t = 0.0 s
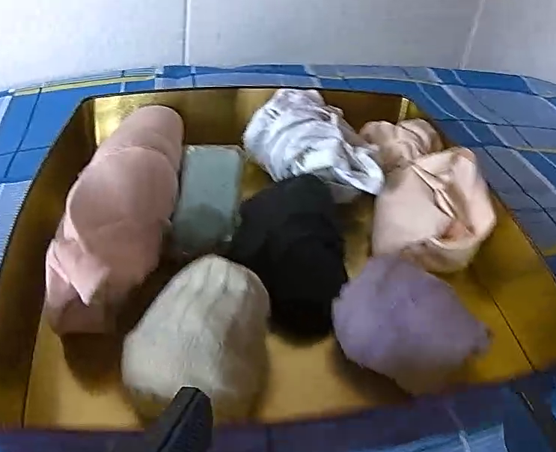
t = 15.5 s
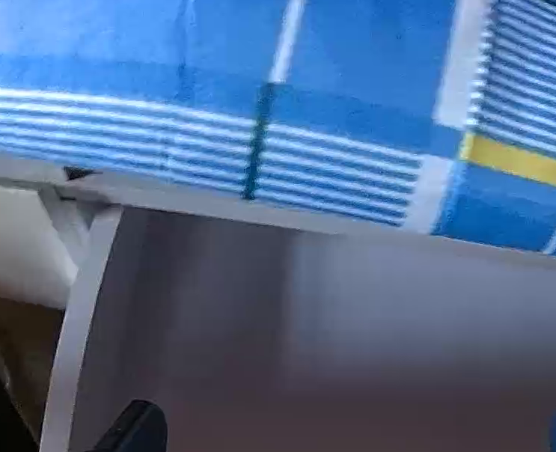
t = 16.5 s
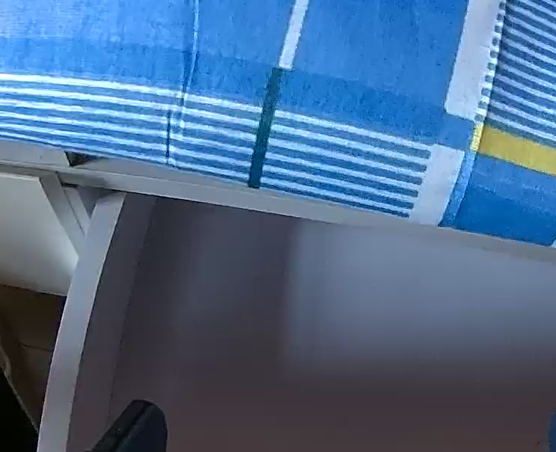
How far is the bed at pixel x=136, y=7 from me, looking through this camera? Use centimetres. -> about 9.3cm
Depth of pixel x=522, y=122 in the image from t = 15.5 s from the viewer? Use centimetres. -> about 10.0cm
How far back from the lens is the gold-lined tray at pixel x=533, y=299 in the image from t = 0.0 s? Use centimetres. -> about 22.0cm
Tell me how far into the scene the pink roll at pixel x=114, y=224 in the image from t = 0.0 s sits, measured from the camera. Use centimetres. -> about 21.5cm
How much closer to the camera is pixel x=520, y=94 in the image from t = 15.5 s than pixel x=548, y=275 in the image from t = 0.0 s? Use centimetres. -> 11.2cm
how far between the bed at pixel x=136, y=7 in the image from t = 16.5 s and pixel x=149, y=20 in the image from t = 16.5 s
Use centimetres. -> about 0.5cm
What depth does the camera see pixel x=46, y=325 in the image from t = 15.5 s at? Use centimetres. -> about 38.0cm
